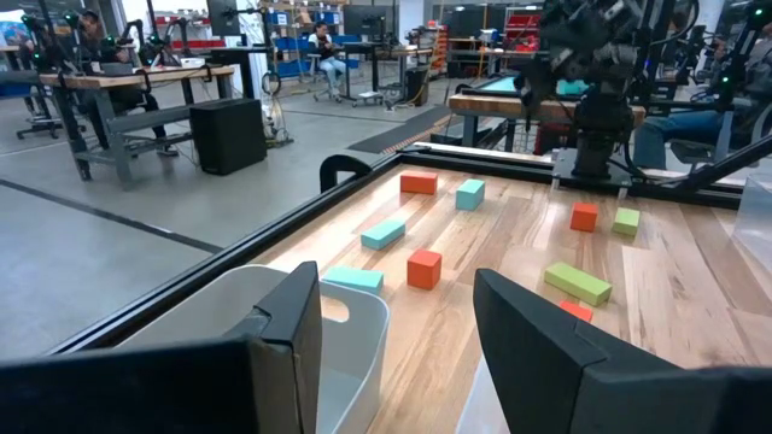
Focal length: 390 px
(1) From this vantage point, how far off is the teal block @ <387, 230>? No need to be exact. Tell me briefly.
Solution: 51 centimetres or so.
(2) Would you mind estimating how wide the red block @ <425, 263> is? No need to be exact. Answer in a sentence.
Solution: It's about 3 centimetres across.
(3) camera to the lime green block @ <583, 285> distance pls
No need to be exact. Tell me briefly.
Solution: Approximately 40 centimetres.
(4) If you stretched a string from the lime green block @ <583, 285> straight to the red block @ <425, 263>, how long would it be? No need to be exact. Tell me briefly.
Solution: Straight line: 16 centimetres.
